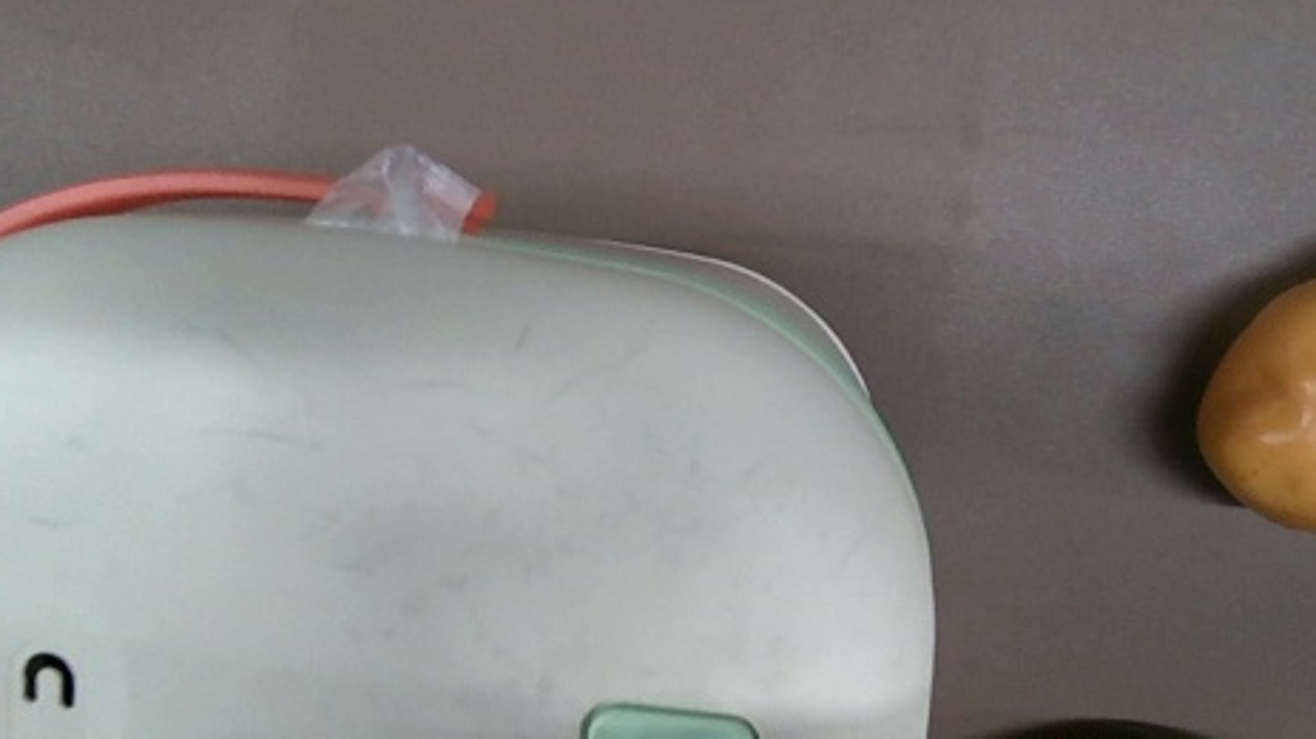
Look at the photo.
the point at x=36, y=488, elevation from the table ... 187 millimetres.
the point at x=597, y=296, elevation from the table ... 172 millimetres.
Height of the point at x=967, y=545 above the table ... 0 millimetres.
